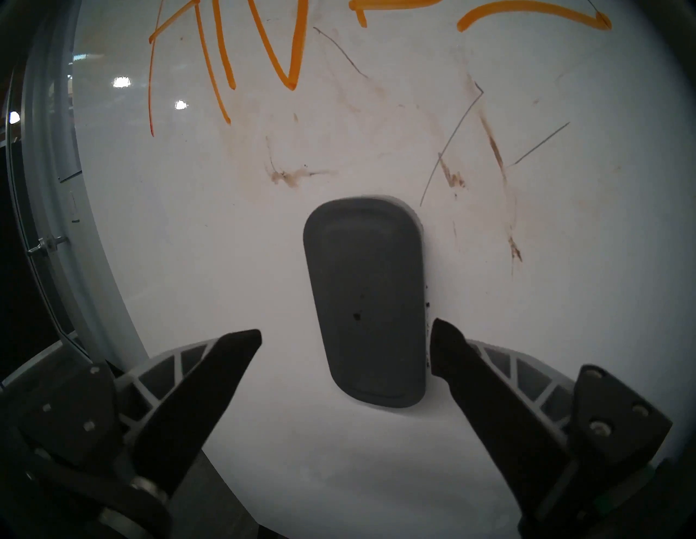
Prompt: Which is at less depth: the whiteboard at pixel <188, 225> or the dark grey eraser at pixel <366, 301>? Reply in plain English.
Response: Between the whiteboard at pixel <188, 225> and the dark grey eraser at pixel <366, 301>, the one more in the foreground is the dark grey eraser.

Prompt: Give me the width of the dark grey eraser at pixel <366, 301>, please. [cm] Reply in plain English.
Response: The true width of the dark grey eraser at pixel <366, 301> is 5.8 centimetres.

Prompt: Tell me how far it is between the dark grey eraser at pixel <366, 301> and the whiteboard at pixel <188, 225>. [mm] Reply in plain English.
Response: The 3D distance between the dark grey eraser at pixel <366, 301> and the whiteboard at pixel <188, 225> comes to 153 millimetres.

